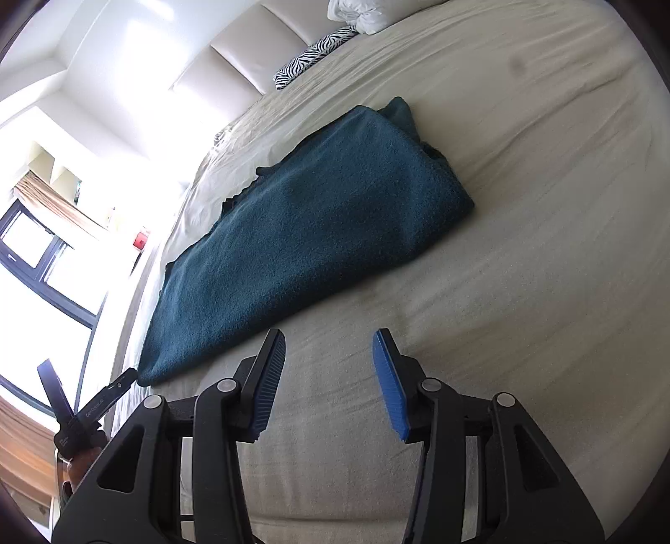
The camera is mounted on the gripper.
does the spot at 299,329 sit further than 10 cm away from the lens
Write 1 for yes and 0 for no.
1

